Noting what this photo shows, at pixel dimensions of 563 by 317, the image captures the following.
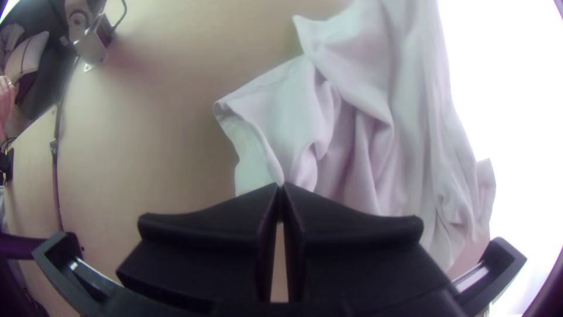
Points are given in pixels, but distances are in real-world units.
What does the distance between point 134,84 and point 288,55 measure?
9.15 inches

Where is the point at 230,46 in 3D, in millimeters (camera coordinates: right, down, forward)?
(-76, -130, 272)

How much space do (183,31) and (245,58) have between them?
127 millimetres

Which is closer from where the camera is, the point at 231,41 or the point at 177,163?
the point at 177,163

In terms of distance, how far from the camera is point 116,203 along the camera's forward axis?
17.0 cm

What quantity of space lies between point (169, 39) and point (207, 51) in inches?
3.16

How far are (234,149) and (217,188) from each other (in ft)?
0.155

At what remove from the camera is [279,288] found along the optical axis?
168mm

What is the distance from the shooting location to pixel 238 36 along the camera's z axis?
282mm

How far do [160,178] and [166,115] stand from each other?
78mm

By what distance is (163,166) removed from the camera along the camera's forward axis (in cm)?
19.8

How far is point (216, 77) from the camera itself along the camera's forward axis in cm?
24.9

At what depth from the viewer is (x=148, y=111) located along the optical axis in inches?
8.55

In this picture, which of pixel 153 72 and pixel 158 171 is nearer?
pixel 158 171

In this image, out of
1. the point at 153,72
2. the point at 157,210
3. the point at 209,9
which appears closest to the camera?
the point at 157,210

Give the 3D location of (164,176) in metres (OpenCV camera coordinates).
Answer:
(-0.131, 0.047, 0.195)

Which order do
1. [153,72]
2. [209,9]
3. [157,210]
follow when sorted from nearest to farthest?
[157,210], [153,72], [209,9]

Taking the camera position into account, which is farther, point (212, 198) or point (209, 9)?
point (209, 9)

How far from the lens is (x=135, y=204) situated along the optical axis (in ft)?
0.577

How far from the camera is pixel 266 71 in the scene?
0.265 metres

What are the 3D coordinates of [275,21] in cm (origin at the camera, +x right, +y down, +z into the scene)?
(-1.2, -19.4, 30.8)

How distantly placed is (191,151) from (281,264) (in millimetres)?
156

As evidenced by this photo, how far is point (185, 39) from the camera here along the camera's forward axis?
0.875 ft
